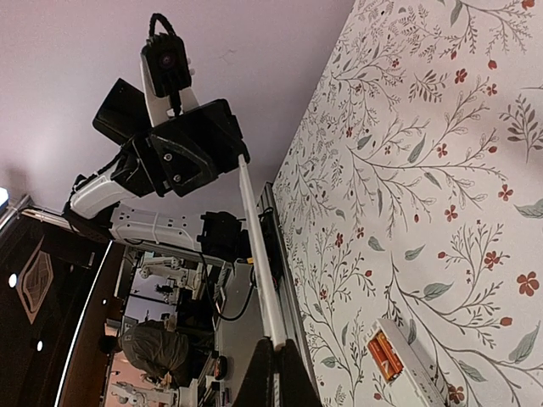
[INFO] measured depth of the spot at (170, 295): 3.689 m
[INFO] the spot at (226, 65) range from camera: 0.597 m
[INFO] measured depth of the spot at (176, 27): 0.534 m
